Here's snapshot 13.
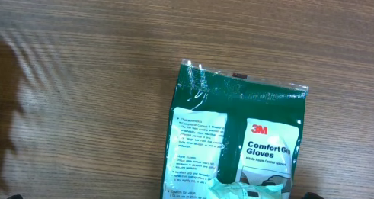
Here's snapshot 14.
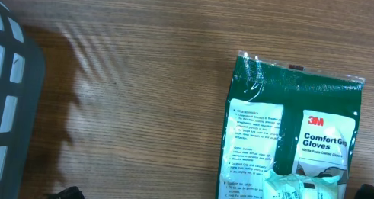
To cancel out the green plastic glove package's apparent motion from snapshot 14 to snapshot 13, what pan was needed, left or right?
Left.
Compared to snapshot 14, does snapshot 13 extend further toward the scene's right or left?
Right.
